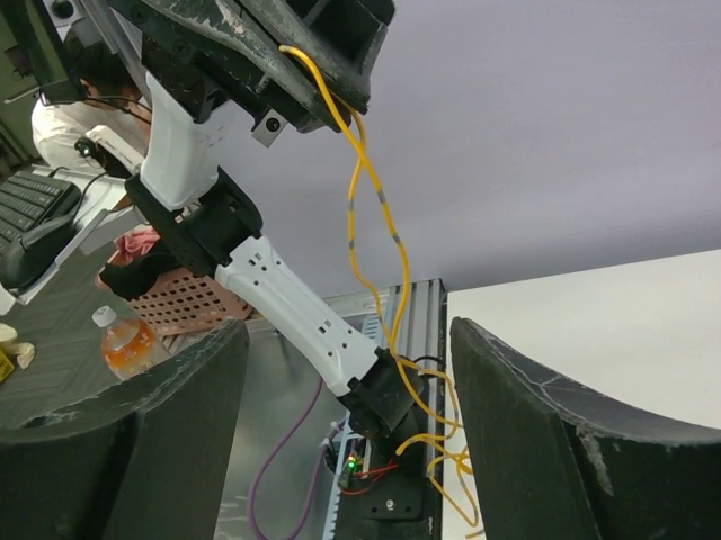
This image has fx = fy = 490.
Depth estimate for pixel (437, 55), please. Report lengths in meters. ~0.619 m
Tell me the distance between pixel (85, 314) and pixel (112, 470). Report lengths in meters. ~3.550 m
In this picture, how far from the camera is pixel (229, 336)? Report lengths in meters. ~0.126 m
Does the gap between the lens and pixel (510, 119) exceed 1 m? no
So how far is pixel (437, 55) from pixel (468, 502)? Report lengths in meters. ~0.535 m
How far does the camera sit from pixel (85, 314)? Report lengths in meters. ~3.133 m
Along the viewing direction, how far away is pixel (630, 327)? Report lengths in meters. ~0.635 m
